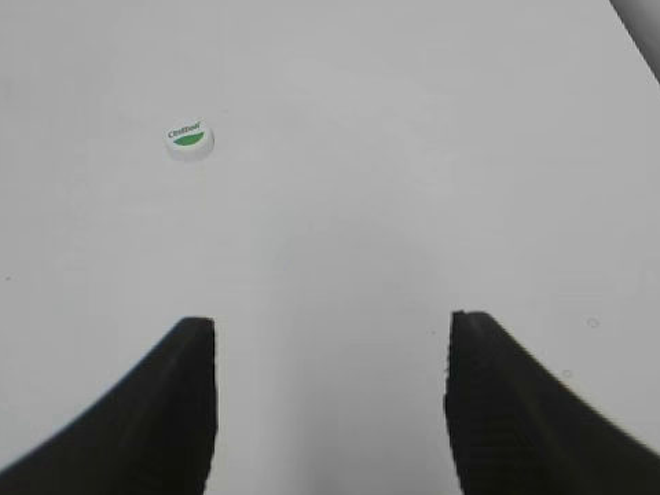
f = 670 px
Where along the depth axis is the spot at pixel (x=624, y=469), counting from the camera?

74mm

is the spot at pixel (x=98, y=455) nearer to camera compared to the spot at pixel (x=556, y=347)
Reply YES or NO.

YES

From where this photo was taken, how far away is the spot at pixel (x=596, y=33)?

527mm

